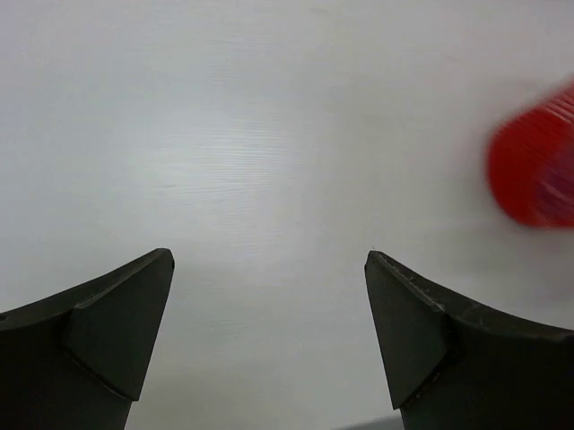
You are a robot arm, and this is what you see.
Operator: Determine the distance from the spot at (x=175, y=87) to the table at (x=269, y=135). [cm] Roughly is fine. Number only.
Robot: 12
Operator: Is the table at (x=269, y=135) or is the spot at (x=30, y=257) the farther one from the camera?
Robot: table at (x=269, y=135)
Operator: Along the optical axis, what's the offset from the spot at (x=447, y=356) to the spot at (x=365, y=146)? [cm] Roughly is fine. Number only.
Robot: 37
